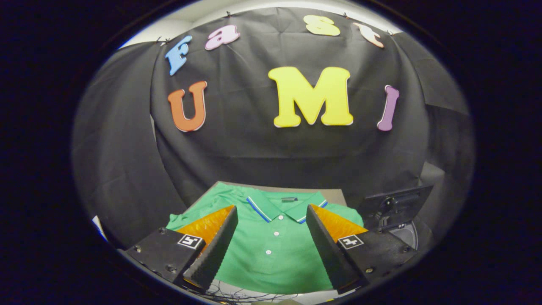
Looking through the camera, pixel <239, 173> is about 73.9 centimeters away.
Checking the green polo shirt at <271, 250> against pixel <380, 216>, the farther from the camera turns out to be pixel <380, 216>.
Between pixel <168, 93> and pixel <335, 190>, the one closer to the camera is pixel <335, 190>.
